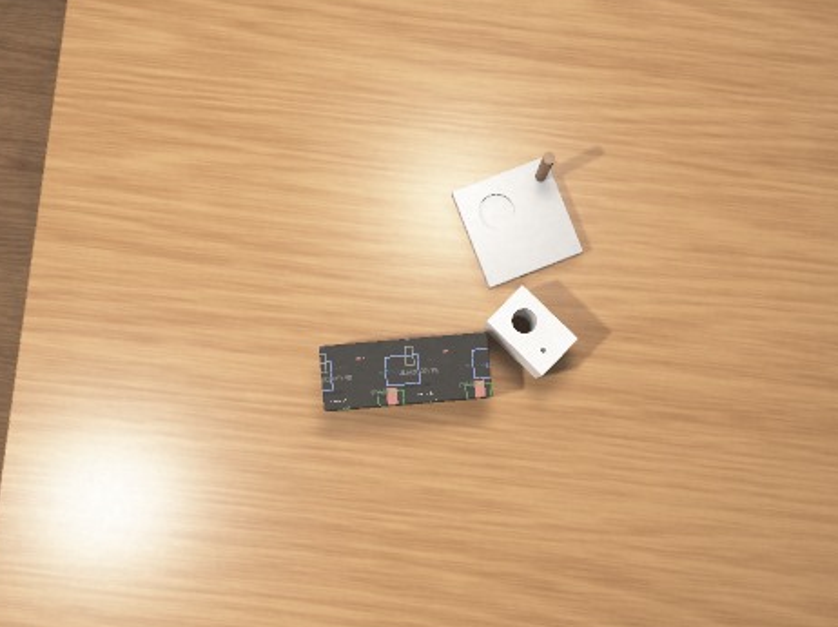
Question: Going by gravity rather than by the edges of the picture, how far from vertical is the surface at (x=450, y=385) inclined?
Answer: Around 90°

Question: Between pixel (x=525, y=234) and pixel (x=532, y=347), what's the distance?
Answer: Around 12 centimetres

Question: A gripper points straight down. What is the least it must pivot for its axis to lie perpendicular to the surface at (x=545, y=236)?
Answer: Around 0°

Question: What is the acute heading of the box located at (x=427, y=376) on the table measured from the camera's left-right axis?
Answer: Around 5°

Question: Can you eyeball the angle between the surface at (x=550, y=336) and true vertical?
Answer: Around 90°

